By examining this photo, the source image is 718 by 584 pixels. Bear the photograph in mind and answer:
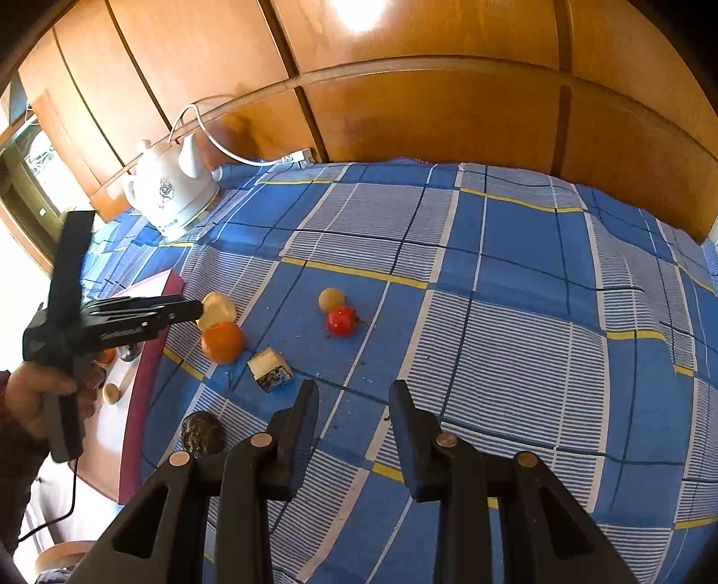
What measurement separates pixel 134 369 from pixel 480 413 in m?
0.38

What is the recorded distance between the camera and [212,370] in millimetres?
244

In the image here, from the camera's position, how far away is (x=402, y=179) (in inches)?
13.14

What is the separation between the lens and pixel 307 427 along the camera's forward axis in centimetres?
8.6

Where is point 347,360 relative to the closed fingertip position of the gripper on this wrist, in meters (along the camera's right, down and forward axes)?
(-0.005, 0.002, 0.091)

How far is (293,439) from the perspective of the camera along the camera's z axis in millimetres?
75

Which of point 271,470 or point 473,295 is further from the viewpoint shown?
point 473,295

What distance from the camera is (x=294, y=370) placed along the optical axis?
22.6cm

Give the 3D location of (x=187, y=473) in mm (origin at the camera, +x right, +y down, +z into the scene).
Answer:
(-45, 43, 56)

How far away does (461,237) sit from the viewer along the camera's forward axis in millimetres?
258

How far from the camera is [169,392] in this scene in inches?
9.07

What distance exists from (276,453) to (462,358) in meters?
0.17

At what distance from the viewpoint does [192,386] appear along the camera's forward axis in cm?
23.8

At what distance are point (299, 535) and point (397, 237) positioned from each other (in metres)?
0.28

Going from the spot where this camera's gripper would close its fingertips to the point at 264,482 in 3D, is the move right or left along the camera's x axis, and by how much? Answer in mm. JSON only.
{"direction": "left", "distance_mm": 24}

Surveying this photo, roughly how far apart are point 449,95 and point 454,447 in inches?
15.63

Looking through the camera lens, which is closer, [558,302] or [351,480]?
[351,480]

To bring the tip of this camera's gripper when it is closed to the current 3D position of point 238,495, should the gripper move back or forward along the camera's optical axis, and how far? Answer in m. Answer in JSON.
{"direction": "back", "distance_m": 0.078}

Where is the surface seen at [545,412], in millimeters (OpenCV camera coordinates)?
(141, 72, 156)

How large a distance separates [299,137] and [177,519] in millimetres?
516

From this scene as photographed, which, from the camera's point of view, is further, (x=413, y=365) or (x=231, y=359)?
(x=231, y=359)

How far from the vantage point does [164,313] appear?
0.618 feet

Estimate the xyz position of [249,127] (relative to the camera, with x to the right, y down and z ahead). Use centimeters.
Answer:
(-19.5, -35.2, 41.1)

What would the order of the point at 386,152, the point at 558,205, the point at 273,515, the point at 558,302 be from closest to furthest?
1. the point at 273,515
2. the point at 558,302
3. the point at 558,205
4. the point at 386,152

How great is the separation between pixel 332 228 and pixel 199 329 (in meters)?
0.19

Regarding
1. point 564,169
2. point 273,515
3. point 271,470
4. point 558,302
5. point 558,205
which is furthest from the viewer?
point 564,169

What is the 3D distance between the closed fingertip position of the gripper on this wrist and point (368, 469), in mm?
81
